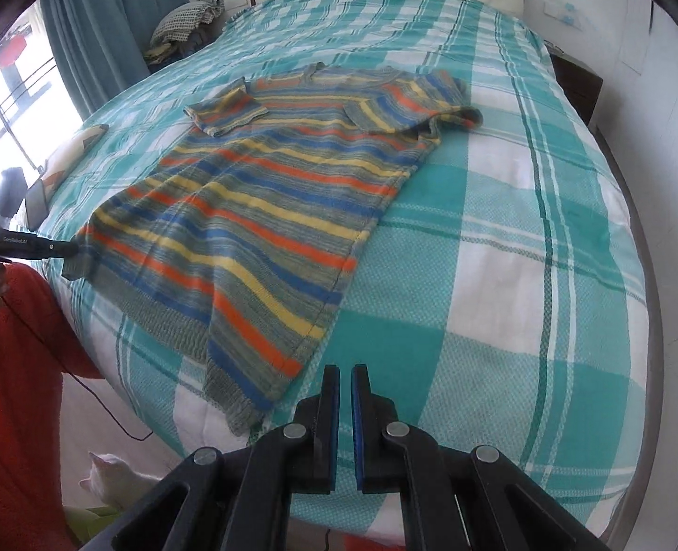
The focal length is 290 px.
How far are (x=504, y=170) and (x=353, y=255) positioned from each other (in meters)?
0.19

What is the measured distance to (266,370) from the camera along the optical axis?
18.3 cm

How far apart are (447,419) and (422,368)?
3.7 centimetres

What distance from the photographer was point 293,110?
37.2cm

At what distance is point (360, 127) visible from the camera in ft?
1.02

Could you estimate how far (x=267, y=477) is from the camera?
53 millimetres

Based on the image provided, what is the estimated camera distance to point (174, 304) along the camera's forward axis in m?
0.22

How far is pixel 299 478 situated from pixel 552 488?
0.596ft

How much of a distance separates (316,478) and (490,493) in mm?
43

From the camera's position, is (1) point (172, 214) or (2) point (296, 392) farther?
(1) point (172, 214)

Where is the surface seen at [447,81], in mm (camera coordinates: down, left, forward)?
(-276, -149, 317)

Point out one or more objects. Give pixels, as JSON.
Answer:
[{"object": "phone", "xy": [37, 197]}, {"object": "white cat", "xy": [114, 478]}, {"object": "cushion", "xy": [77, 145]}]

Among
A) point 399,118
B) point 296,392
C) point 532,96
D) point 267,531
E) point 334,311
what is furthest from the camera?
point 532,96

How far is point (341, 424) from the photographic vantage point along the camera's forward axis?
0.523 ft

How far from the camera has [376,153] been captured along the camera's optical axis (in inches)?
10.90

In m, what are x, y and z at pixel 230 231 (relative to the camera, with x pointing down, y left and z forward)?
(-0.042, 0.100, 0.251)

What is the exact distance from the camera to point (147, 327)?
0.709 ft

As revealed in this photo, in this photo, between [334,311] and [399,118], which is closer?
[334,311]
